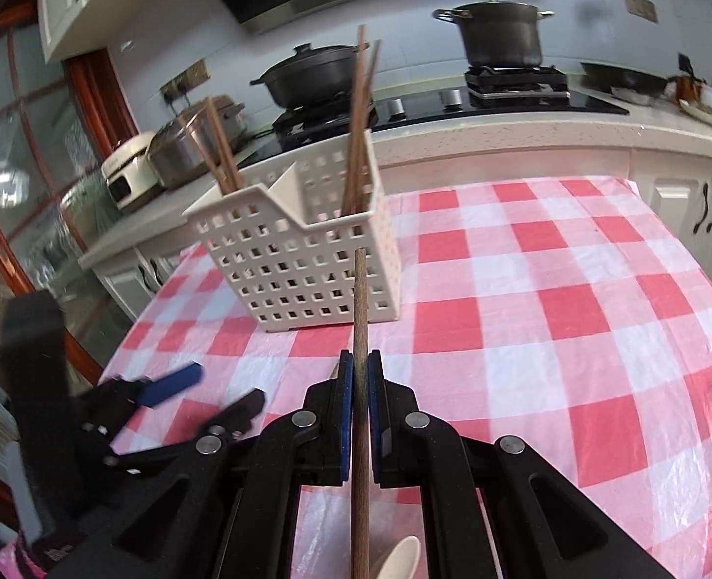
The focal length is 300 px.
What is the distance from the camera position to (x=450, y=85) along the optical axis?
725 mm

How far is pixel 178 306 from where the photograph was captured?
408mm

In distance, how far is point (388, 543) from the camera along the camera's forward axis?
13.0 centimetres

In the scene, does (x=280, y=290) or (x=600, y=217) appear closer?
(x=280, y=290)

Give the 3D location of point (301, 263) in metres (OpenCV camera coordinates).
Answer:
(-0.042, -0.020, 0.234)

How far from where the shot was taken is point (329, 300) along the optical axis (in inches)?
9.99

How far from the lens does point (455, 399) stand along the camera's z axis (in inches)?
7.51

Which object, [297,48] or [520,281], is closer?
[520,281]

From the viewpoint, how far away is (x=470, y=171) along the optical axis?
0.407 m

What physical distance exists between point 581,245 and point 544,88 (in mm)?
445

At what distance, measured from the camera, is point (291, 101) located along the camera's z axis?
0.583 m

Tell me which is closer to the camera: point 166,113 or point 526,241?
point 526,241

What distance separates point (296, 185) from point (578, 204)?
1.148 ft

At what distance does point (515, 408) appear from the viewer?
170 mm

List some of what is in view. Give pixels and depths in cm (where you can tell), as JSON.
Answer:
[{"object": "brown chopstick", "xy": [360, 315], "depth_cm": 14.6}, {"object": "pale spoon", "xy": [396, 566]}, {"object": "counter", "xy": [504, 133], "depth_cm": 34.5}, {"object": "white perforated utensil basket", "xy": [299, 261], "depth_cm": 23.3}]

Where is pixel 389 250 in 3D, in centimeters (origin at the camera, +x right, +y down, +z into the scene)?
(2.7, -3.2, 24.8)

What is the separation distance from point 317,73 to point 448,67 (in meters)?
0.484

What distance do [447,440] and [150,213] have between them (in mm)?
854
